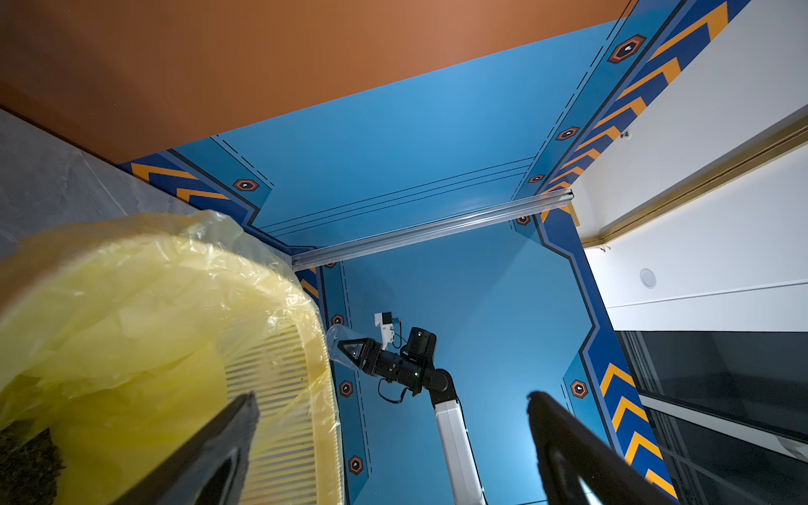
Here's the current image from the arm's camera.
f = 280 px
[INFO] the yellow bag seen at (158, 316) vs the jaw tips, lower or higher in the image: Higher.
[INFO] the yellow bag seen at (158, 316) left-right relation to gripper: Left.
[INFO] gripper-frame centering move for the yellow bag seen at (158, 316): 0.141 metres to the left, then 0.022 metres down.
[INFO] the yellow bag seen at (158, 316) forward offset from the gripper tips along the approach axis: 0.071 metres.
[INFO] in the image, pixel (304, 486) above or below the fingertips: Below.
